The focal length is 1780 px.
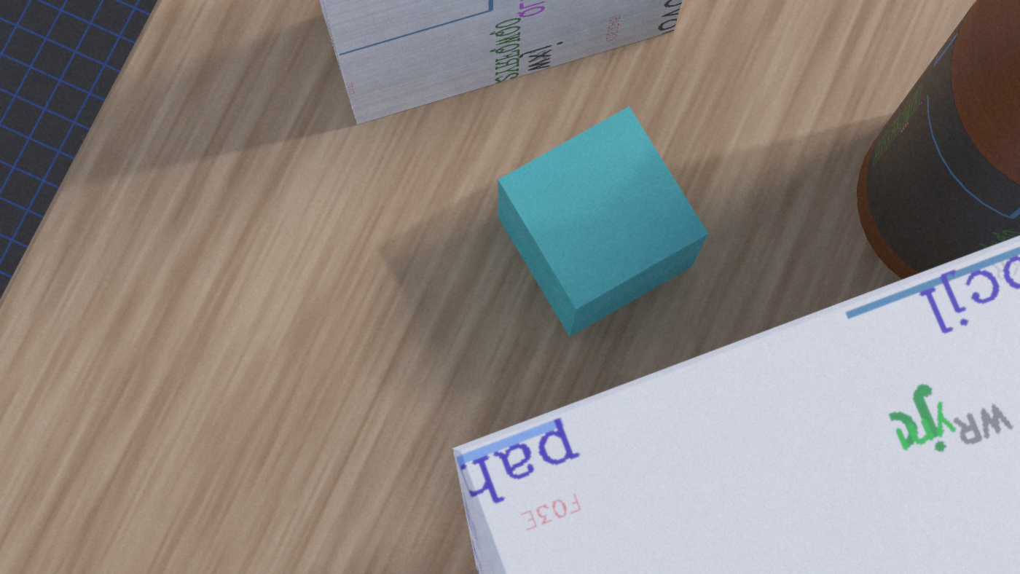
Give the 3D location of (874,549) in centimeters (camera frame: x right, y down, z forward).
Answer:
(4.6, 3.3, 22.4)

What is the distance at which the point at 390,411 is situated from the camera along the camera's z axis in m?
0.527

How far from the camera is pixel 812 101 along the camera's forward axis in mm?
548

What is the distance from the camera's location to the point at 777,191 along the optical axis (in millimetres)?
542

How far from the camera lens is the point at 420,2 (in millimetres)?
463

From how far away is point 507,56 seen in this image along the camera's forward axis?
52.6 centimetres

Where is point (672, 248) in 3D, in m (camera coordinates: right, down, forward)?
(0.045, -0.011, 0.494)

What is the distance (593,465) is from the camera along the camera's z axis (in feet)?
0.741

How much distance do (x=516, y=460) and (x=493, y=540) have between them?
11 millimetres

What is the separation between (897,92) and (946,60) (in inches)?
4.45

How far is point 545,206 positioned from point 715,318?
7.1cm

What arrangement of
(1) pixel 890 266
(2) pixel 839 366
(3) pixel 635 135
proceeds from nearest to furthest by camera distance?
(2) pixel 839 366, (3) pixel 635 135, (1) pixel 890 266

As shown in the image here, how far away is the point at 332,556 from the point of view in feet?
1.701

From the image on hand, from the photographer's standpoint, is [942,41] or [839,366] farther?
[942,41]

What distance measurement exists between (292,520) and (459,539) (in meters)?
0.049

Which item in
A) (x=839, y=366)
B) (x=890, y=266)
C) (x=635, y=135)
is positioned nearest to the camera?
(x=839, y=366)

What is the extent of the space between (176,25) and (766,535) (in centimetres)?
37.2

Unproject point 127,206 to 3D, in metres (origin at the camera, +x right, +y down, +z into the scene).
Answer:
(-0.116, -0.024, 0.539)

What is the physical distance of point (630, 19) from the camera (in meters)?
0.528

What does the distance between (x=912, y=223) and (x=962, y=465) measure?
27.8 centimetres

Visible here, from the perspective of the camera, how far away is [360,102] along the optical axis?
52.5 cm
